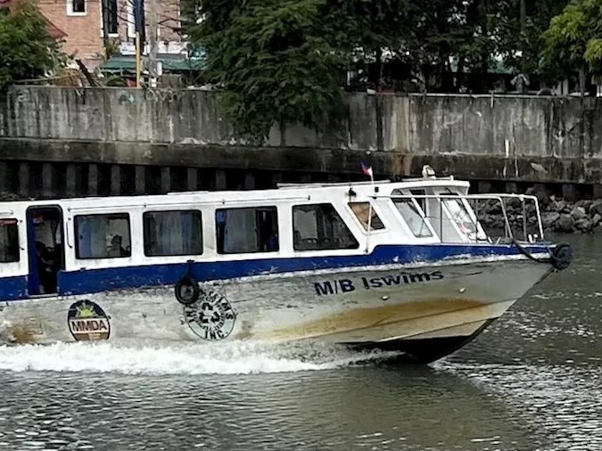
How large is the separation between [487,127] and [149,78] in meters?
15.1

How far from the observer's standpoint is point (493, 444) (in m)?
22.8

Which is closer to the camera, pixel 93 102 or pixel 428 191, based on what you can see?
pixel 428 191

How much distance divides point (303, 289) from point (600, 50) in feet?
59.7

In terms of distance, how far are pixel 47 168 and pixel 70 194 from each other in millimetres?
1683

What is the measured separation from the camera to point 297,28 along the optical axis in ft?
147

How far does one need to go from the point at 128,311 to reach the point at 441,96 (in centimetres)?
1981

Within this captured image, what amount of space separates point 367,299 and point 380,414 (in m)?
2.28

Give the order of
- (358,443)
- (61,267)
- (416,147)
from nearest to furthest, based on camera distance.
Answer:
(358,443) → (61,267) → (416,147)

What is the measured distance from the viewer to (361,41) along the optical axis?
1816 inches

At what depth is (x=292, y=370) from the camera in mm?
26241

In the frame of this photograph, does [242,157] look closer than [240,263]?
No

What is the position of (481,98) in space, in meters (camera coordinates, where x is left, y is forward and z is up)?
(-4.57, 44.19, 3.23)

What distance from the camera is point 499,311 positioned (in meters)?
25.9

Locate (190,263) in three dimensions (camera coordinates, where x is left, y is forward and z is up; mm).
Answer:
(1673, 26124, -573)

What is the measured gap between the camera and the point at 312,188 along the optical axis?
2593cm

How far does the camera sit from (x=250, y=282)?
2596 centimetres

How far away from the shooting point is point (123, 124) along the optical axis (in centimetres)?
4960

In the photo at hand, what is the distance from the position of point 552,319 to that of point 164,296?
7866mm

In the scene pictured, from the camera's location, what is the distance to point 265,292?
25983 mm

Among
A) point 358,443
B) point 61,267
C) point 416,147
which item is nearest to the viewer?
point 358,443

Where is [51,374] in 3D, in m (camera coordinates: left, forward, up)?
(3.86, 26.56, -2.31)

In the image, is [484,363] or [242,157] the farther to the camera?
[242,157]
